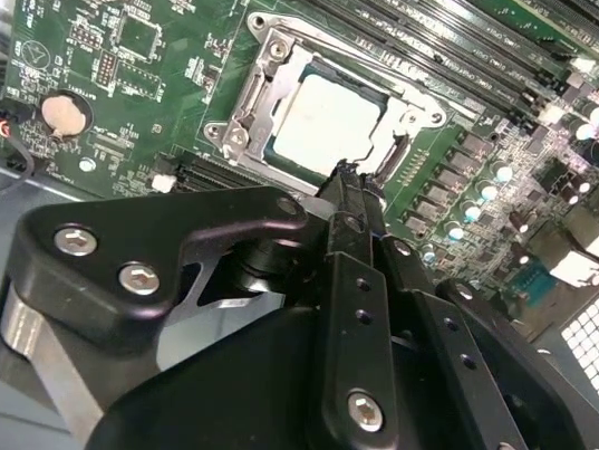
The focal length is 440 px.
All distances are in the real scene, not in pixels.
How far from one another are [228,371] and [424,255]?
0.639 ft

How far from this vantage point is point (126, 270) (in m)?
0.071

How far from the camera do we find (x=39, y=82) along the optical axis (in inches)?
8.24

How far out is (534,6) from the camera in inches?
7.14

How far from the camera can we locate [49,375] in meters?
0.071

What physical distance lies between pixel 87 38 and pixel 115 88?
2.4 cm

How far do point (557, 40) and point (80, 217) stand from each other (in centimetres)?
18.6

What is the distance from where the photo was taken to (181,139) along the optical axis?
0.222 meters

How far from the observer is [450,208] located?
0.237 metres

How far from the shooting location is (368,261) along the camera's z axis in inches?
4.27

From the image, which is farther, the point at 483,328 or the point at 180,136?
the point at 180,136

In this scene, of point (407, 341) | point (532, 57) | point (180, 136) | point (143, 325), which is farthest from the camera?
point (180, 136)

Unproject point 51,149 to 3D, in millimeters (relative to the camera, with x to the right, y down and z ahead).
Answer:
(-125, -38, 228)

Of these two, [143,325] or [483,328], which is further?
[483,328]

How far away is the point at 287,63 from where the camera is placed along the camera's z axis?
0.635 ft

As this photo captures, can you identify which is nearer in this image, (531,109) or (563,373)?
(531,109)

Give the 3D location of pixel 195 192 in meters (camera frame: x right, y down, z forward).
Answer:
(-0.023, -0.007, 0.098)

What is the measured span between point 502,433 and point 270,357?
39mm

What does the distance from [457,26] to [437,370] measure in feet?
0.525

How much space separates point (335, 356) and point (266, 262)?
42 mm

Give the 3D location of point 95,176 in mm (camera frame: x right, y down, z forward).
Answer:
(-107, -25, 235)

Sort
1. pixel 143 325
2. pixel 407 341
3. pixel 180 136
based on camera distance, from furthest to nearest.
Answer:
pixel 180 136 → pixel 407 341 → pixel 143 325

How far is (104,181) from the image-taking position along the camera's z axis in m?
0.236
